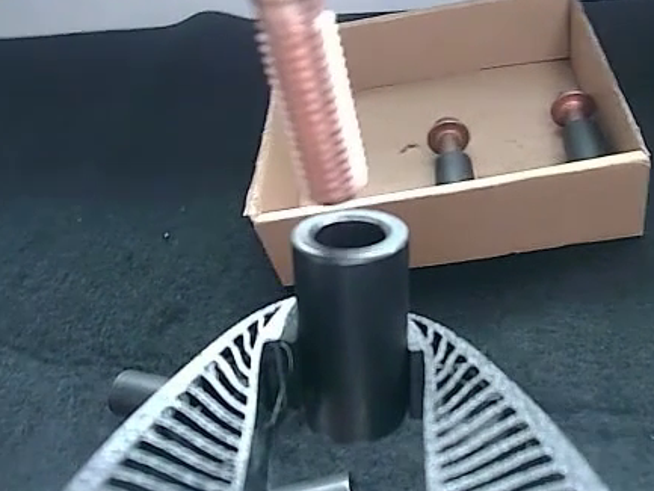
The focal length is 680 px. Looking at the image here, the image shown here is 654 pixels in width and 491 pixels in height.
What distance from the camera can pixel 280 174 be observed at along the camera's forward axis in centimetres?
33.5

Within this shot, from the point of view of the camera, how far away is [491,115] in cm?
35.8

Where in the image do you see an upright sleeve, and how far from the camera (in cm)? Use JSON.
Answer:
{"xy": [349, 366], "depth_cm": 12.0}

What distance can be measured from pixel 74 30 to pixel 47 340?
13.60 inches

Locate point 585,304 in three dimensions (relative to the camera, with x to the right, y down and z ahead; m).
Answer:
(0.099, 0.023, 0.260)

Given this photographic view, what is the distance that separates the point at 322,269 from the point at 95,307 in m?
0.251

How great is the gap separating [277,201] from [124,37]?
0.338 metres

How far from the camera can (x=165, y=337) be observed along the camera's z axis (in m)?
0.311

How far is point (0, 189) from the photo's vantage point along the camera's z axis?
45.0 centimetres

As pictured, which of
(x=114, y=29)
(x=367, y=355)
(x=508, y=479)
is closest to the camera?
(x=508, y=479)

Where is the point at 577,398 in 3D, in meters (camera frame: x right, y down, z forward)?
(0.086, 0.052, 0.233)

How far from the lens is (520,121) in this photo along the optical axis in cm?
34.8

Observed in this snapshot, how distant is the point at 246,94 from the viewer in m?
0.458

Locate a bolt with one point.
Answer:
(299, 49)

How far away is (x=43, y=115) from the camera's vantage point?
51.3 cm

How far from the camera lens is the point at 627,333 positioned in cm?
24.6

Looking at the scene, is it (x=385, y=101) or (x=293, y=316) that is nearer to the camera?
(x=293, y=316)

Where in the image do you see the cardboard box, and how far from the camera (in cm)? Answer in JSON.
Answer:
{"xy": [493, 222], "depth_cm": 27.7}

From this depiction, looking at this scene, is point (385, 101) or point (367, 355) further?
point (385, 101)
